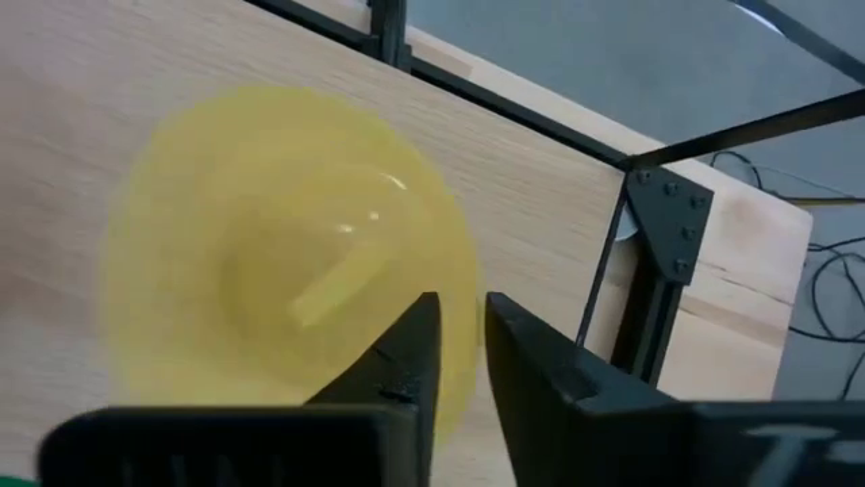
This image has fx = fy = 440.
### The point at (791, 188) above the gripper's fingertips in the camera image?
yes

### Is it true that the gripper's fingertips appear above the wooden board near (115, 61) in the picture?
no

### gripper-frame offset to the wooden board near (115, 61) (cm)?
left 13.9, up 6.5 and forward 9.7

